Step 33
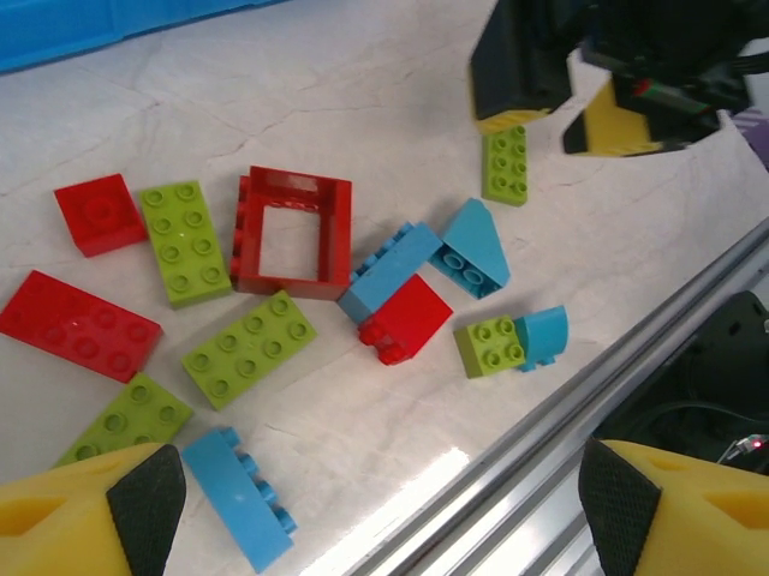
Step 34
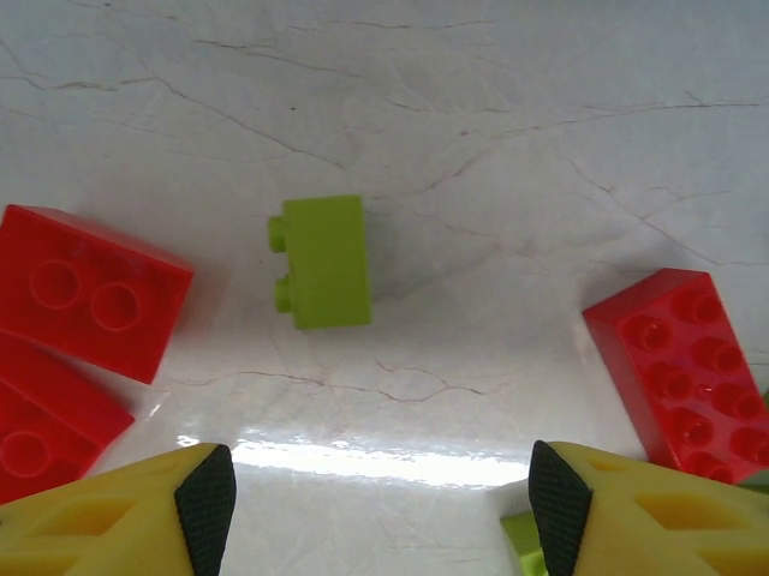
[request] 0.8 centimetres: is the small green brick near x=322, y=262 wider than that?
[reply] Yes.
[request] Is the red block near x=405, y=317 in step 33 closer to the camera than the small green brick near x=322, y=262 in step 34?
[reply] No.
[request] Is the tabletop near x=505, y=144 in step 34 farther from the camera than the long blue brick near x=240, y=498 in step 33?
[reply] No.
